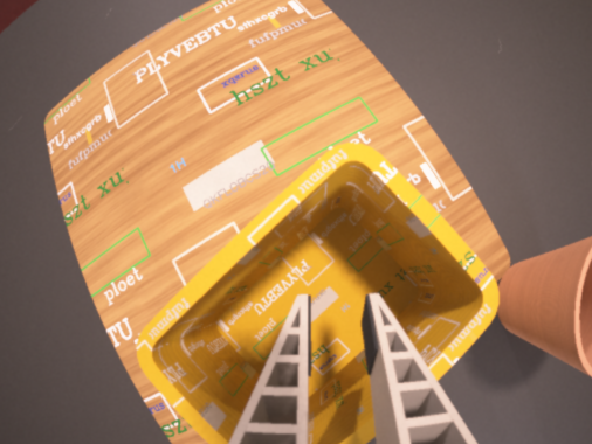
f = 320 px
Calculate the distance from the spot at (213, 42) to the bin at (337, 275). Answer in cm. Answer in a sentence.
The real-world distance between the spot at (213, 42) and the bin at (337, 275) is approximately 20.0 centimetres.
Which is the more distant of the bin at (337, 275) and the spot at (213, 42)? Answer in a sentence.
Depth comparison of the bin at (337, 275) and the spot at (213, 42): the farther is the spot at (213, 42).
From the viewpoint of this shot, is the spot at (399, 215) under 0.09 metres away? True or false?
false
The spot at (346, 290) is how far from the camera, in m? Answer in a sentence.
The spot at (346, 290) lies at roughly 0.180 metres from the camera.
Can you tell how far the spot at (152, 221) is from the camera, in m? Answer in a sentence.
The spot at (152, 221) lies at roughly 0.199 metres from the camera.
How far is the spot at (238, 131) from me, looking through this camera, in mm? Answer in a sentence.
The range from the camera to the spot at (238, 131) is 205 millimetres.
